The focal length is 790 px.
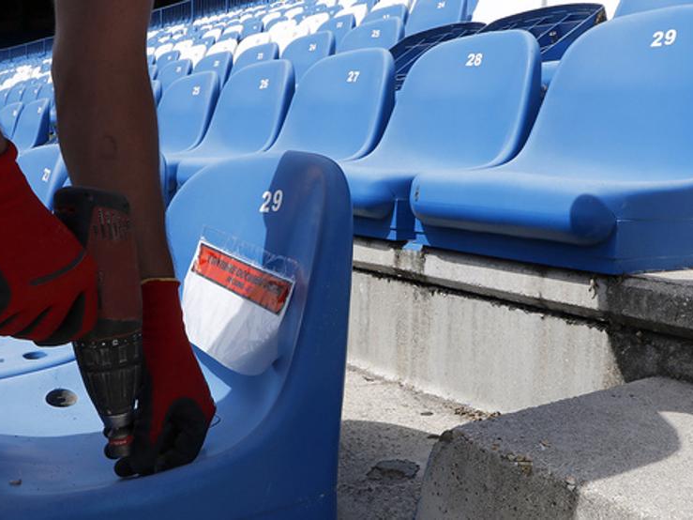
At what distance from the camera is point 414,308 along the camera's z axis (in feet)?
5.19

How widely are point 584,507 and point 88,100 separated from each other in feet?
2.10

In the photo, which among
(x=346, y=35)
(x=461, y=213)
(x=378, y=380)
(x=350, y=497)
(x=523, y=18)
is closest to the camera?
(x=350, y=497)

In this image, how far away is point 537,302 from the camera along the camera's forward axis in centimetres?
131

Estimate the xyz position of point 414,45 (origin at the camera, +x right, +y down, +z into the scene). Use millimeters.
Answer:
(293, -918, 3389)

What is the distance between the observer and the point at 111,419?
737 millimetres

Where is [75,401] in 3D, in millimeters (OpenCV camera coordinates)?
(-331, 172, 975)

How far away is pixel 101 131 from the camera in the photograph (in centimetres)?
82

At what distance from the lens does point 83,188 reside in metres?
0.71

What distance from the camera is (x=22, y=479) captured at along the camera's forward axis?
730 mm

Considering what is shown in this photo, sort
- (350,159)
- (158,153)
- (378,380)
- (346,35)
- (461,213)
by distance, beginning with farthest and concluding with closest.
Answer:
(346,35), (350,159), (378,380), (461,213), (158,153)

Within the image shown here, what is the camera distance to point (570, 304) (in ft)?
4.07

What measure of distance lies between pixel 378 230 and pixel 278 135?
3.88ft

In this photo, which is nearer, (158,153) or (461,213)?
(158,153)

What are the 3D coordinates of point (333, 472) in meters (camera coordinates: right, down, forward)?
(-0.01, 0.23, 0.86)

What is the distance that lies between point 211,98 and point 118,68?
288 cm

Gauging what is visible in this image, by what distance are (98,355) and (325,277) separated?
24cm

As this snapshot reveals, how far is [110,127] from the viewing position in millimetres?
826

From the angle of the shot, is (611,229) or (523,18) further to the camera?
(523,18)

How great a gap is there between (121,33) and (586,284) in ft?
2.52

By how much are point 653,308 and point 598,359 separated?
141 millimetres

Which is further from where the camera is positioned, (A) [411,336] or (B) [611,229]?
(A) [411,336]

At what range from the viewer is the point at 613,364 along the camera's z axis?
3.87 ft
